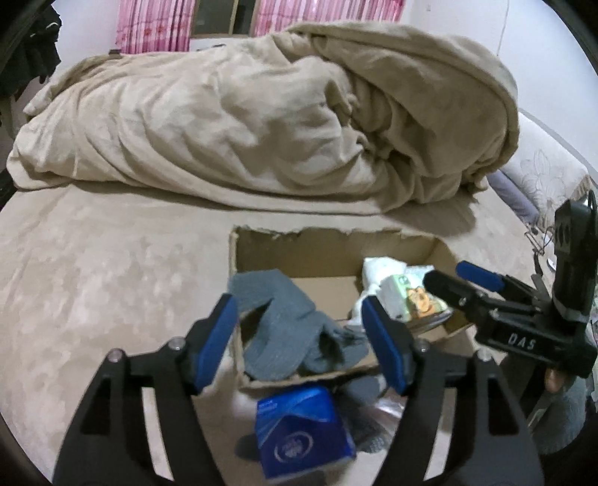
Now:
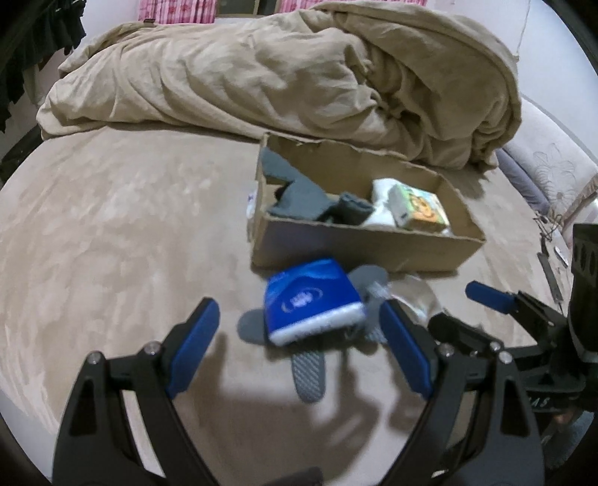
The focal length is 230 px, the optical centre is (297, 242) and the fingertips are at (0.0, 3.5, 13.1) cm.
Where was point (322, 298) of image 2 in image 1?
[312, 448]
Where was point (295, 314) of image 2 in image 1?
[287, 465]
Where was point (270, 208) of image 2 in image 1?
[247, 366]
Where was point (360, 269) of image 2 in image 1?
[351, 384]
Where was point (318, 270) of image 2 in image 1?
[307, 407]
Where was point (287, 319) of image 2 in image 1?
[281, 468]
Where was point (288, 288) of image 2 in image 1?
[278, 426]
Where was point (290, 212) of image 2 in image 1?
[271, 360]
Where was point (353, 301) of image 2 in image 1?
[343, 456]
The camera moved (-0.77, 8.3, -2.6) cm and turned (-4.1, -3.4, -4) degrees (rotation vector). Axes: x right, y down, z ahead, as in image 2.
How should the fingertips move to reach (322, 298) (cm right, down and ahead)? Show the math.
Match in image 1: (312, 448)
Lens distortion: too large to triangulate
Depth by eye ≈ 12.7 cm
Right of the camera = (x - centre x) * depth / focal length = (322 - 297) * 12.7 / 230 = 1.4 cm
Down from the camera = (y - centre y) * depth / focal length = (298 - 242) * 12.7 / 230 = 3.1 cm
Offset = (right, down, depth) - fingertips = (1.4, 3.1, 12.7) - (0.0, 3.5, 13.1) = (1.4, -0.4, -0.4) cm
Is that point where the fingertips would close? yes
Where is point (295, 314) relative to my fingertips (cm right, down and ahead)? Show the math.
Match in image 1: (287, 465)
Lens distortion: too large to triangulate
Depth by eye ≈ 12.1 cm
Right of the camera = (x - centre x) * depth / focal length = (295 - 297) * 12.1 / 230 = -0.1 cm
Down from the camera = (y - centre y) * depth / focal length = (314 - 242) * 12.1 / 230 = 3.8 cm
Offset = (right, down, depth) - fingertips = (-0.1, 3.8, 12.1) - (0.0, 3.5, 13.1) = (-0.1, 0.3, -1.0) cm
Is that point where the fingertips would close? yes
